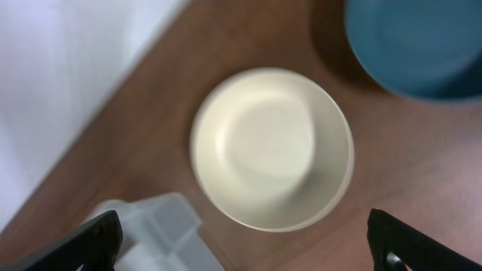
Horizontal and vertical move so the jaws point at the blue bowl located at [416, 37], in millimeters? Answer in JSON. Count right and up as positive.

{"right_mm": 221, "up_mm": 56}

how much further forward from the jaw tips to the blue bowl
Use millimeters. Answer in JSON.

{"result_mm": 258}

